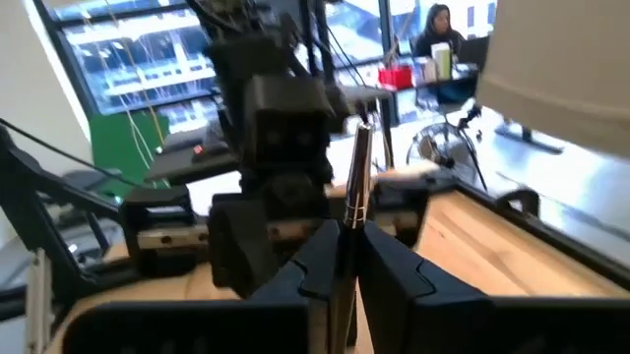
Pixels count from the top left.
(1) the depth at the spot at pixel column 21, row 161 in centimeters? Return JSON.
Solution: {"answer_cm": 44}
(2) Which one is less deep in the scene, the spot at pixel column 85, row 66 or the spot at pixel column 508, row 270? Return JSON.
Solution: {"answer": "spot at pixel column 508, row 270"}
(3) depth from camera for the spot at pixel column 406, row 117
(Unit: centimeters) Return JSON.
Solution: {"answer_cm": 323}
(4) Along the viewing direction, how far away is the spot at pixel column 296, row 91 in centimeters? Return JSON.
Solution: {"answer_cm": 19}
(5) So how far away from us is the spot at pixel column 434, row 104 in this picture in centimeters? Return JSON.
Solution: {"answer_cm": 261}
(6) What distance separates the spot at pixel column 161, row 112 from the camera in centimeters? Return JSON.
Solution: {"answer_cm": 299}
